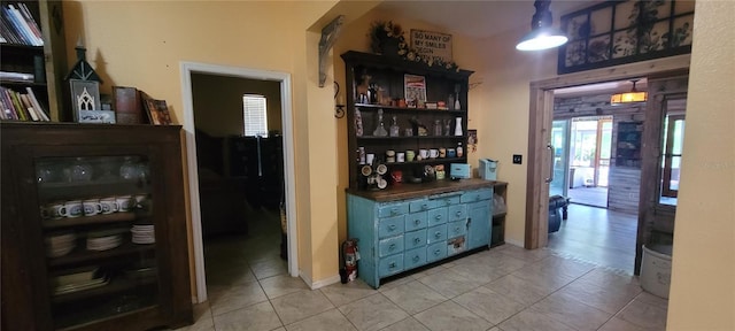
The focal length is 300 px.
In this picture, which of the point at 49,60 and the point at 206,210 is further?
the point at 206,210

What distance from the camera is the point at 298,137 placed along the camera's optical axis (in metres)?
2.80

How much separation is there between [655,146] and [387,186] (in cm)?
258

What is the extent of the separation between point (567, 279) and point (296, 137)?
115 inches

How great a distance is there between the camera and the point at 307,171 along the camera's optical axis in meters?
2.67

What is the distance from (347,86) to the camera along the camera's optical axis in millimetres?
2932

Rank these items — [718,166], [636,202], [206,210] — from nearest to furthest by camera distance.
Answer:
[718,166], [206,210], [636,202]

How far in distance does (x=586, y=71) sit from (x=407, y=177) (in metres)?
2.14

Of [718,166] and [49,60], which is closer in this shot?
[718,166]

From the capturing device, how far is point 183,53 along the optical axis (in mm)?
2330

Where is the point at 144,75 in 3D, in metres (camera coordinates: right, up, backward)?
(-1.65, 0.66, -2.21)

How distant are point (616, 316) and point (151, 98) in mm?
3883

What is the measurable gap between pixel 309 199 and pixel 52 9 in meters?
2.05

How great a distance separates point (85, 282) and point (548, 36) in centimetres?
369

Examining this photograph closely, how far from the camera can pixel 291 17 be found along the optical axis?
2709 mm

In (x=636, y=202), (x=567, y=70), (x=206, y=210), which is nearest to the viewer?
(x=567, y=70)

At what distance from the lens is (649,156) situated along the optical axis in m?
2.90

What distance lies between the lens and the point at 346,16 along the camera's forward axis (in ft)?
7.47

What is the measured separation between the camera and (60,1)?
191 centimetres

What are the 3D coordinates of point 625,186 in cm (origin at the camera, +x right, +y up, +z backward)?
(503, -41, -585)

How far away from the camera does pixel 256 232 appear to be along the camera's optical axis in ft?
14.5

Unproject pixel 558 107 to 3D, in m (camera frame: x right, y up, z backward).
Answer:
(4.65, 1.41, -7.28)
